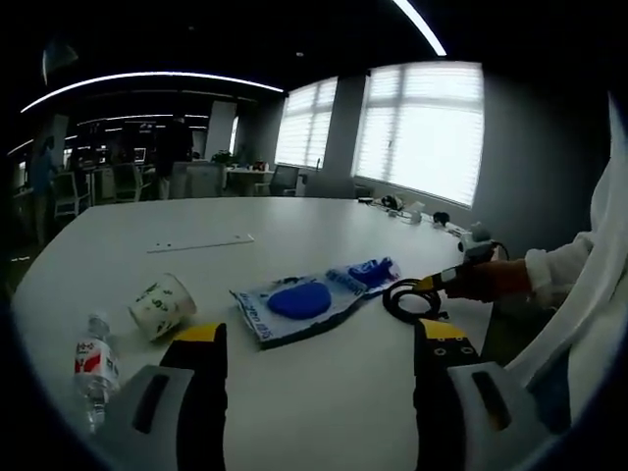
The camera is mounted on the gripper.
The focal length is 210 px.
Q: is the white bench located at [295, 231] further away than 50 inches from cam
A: no
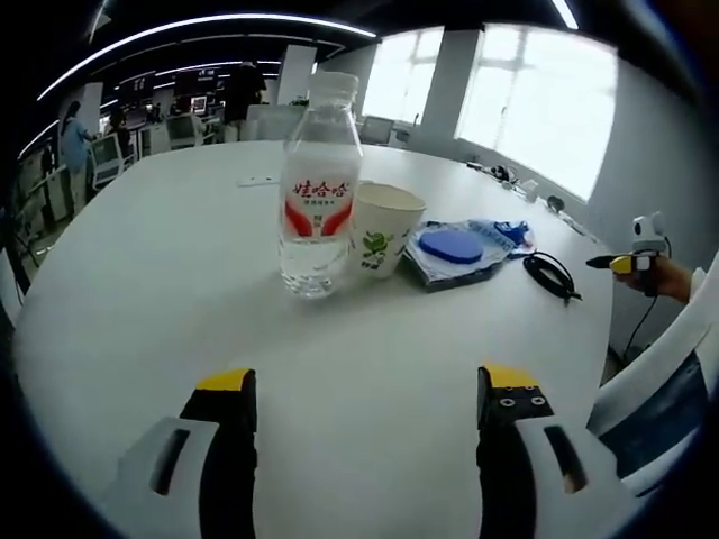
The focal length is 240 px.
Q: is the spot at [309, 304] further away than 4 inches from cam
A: yes
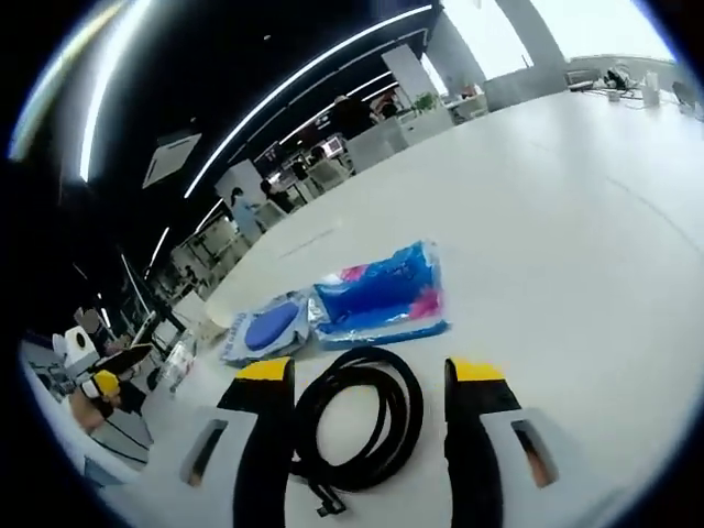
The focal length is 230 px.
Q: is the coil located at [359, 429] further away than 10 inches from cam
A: no
